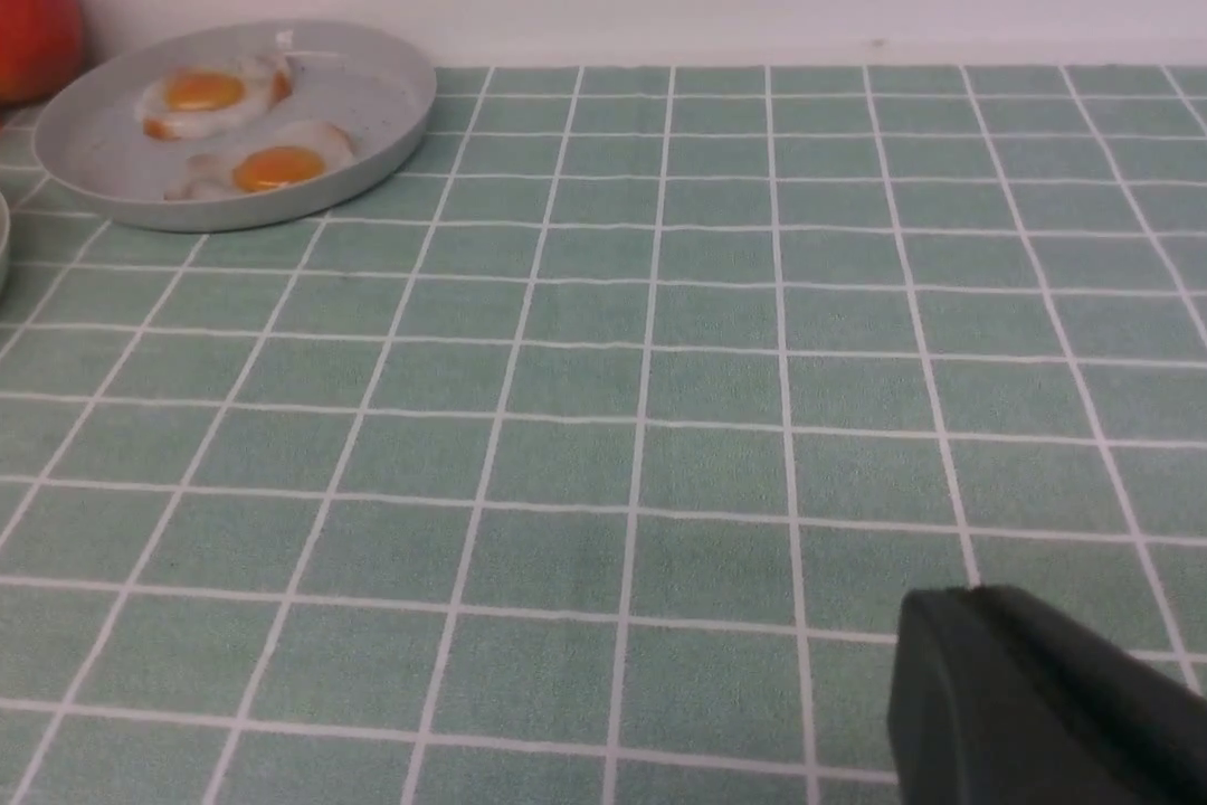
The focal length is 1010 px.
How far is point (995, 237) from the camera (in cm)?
41.3
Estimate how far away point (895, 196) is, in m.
0.441
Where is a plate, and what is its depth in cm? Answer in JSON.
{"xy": [367, 85], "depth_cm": 52.2}
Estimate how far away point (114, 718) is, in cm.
26.7
